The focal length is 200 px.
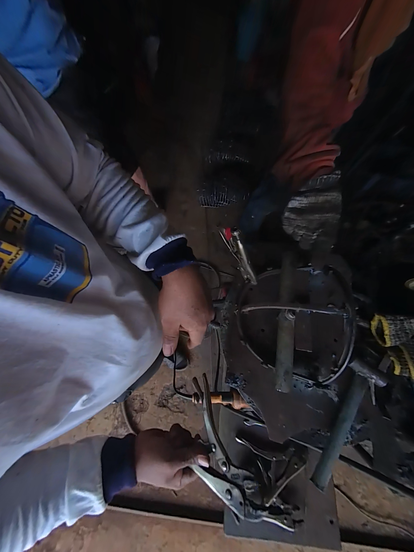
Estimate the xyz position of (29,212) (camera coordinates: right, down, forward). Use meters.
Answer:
(-0.138, -0.050, 0.154)

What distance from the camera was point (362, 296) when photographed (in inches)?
20.08

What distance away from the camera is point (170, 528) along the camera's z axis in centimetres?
94.0

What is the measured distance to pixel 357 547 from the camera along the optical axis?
92.5 cm

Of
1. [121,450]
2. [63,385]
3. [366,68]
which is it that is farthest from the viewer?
[366,68]

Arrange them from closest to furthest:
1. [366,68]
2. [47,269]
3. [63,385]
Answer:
[47,269] < [63,385] < [366,68]

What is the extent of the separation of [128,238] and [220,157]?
1.740 m

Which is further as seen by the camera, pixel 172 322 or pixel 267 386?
pixel 267 386

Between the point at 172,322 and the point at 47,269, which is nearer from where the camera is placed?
the point at 47,269

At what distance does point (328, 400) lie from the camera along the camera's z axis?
0.407m

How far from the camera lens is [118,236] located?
274 mm

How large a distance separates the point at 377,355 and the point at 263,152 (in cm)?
193.3

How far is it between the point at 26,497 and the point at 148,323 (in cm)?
24.5

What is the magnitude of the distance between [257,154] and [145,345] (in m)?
2.106

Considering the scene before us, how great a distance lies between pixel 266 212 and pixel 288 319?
878 millimetres

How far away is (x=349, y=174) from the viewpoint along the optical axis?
1.856 metres

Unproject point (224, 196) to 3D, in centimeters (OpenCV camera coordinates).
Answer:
(13.5, -60.7, 150.7)

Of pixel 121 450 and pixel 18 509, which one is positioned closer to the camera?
pixel 18 509

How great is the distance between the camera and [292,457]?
2.013 ft

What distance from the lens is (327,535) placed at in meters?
0.552

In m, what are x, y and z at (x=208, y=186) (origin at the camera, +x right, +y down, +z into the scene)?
(0.010, -0.695, 1.525)

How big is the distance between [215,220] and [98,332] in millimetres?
1449

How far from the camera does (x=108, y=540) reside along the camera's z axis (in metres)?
0.921
